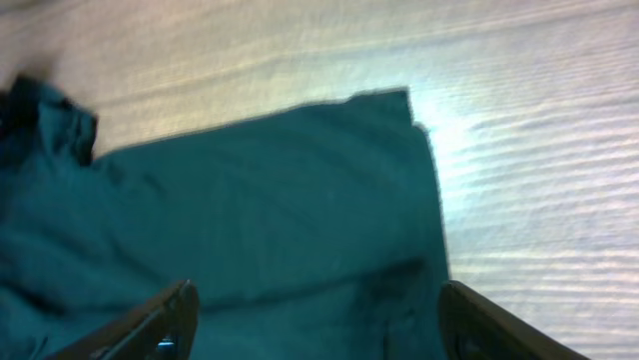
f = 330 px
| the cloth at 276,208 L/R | left |
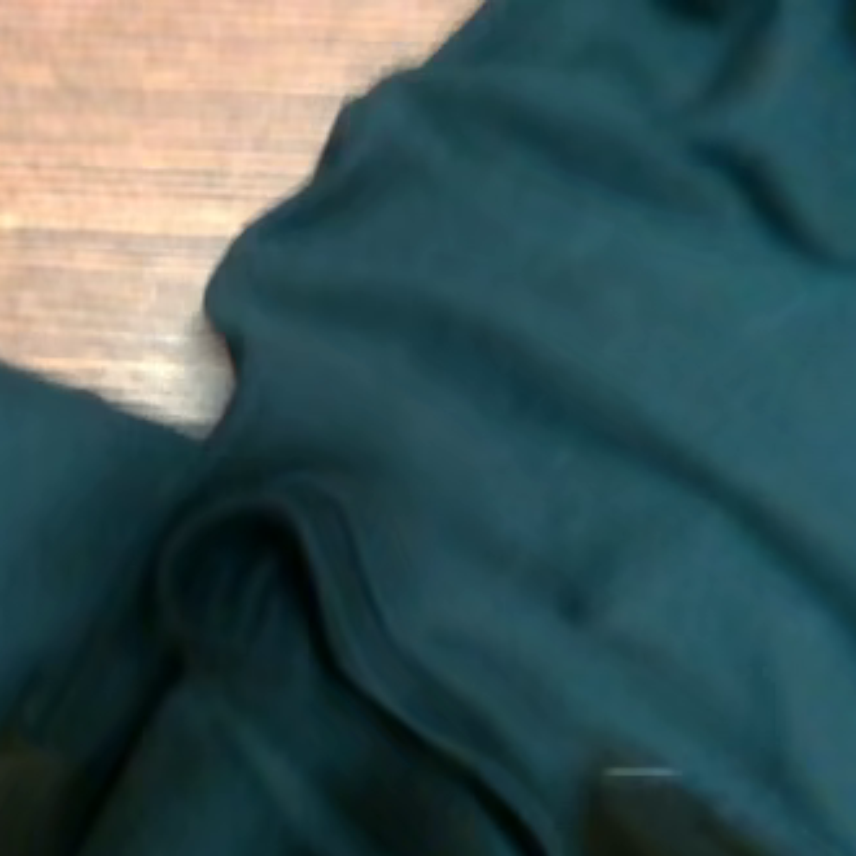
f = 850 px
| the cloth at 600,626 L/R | right |
